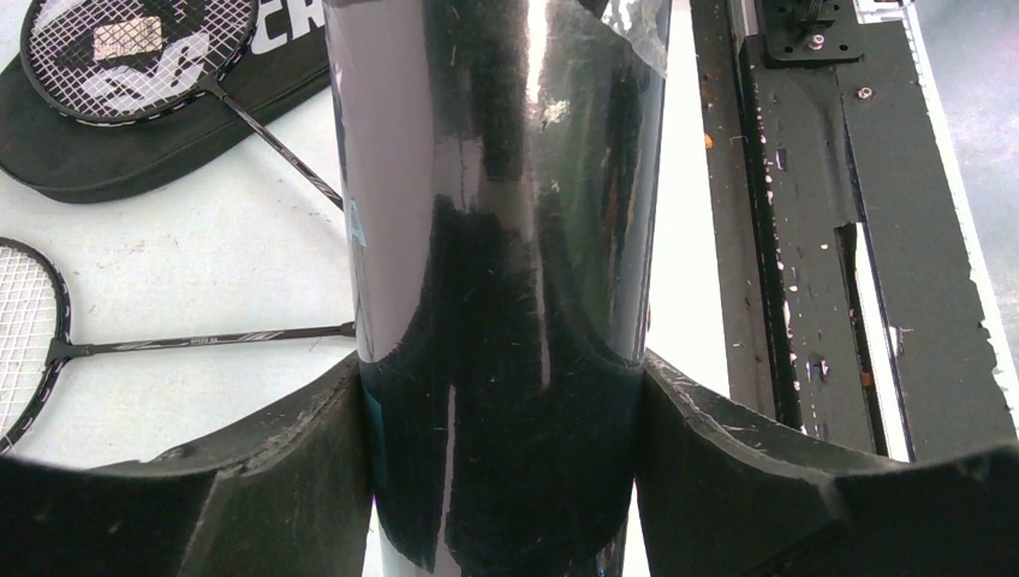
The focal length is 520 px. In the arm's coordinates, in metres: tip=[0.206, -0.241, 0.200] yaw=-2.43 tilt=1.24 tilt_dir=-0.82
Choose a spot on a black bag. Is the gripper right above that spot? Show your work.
Black bag: pixel (83, 162)
Where the gripper would land: (506, 351)
Error right in the image ≈ -0.356 m
Error up in the image ≈ 0.201 m
Image right, in the arm's axes = (cos(yaw), sin(yaw)) = (cos(-2.43), sin(-2.43)) = (-0.757, -0.653)
Image up, in the arm's axes = (-sin(yaw), cos(yaw)) = (0.653, -0.757)
Move = error right * image right + error up * image up = -0.356 * (-0.757, -0.653) + 0.201 * (0.653, -0.757) = (0.401, 0.080) m
New position = tip + move = (0.206, -0.241) + (0.401, 0.080) = (0.607, -0.161) m
Length of the move = sqrt(0.401^2 + 0.080^2) = 0.409 m
Lined up (within 0.02 m)? 0.409 >= 0.02, so no
